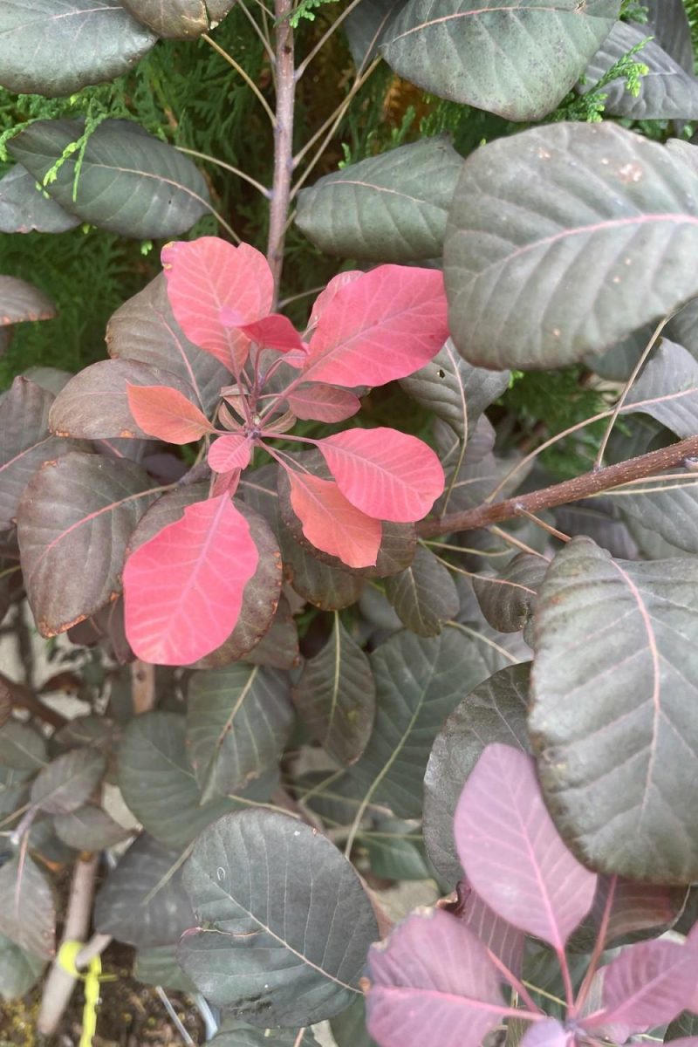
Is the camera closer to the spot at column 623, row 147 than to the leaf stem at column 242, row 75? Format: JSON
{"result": true}
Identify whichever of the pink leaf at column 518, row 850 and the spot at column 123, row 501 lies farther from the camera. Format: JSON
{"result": "spot at column 123, row 501"}
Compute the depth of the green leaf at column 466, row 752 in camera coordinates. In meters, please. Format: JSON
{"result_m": 0.305}
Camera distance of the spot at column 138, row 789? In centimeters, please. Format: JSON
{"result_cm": 46.8}
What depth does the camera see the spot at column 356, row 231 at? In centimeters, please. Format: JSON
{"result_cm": 33.9}
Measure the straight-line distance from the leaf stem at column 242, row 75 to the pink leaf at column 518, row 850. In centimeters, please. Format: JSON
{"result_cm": 30.3}
